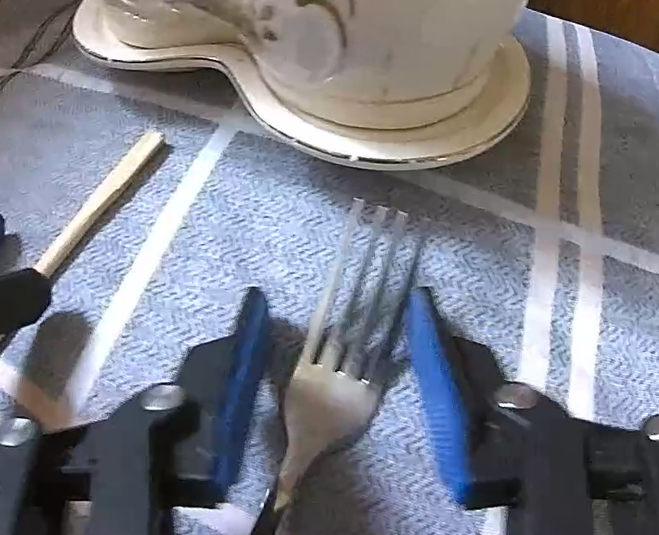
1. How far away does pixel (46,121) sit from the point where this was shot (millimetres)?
172 mm
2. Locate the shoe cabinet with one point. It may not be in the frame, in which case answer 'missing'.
missing
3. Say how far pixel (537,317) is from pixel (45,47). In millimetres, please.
239 mm
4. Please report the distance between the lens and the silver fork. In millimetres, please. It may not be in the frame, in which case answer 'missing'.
126 mm
